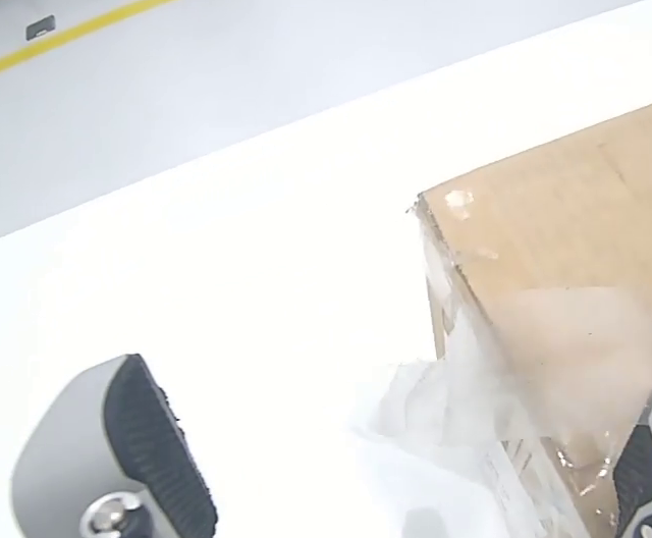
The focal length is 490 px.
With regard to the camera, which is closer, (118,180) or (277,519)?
(277,519)

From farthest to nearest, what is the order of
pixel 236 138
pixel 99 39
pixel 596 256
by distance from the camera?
pixel 99 39
pixel 236 138
pixel 596 256

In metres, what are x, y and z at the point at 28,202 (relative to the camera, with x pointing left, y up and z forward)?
(0.823, 0.177, 1.513)

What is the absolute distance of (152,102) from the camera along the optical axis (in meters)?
1.65

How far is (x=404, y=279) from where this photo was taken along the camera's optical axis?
1.200ft

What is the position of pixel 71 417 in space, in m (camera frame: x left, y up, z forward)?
(0.046, -0.027, 0.091)

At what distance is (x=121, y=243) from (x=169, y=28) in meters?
1.65

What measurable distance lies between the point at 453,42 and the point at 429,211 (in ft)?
5.01

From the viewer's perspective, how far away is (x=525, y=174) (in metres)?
0.19

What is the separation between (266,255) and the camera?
409 millimetres

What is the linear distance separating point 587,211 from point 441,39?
1.54m

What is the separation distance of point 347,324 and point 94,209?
0.899ft

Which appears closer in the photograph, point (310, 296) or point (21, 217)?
point (310, 296)

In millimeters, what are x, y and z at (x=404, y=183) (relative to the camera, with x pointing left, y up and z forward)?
(-66, 70, 419)

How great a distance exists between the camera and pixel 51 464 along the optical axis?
0.09 metres

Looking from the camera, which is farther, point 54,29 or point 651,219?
point 54,29

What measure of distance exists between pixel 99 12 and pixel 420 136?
198.3 centimetres

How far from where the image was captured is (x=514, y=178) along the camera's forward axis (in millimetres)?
186

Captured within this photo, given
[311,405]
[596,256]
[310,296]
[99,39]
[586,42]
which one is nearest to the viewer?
[596,256]

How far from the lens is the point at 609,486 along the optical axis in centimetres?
11.3

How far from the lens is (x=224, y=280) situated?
40.4 cm

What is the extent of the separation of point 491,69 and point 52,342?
449 mm

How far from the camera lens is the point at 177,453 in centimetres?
10.7
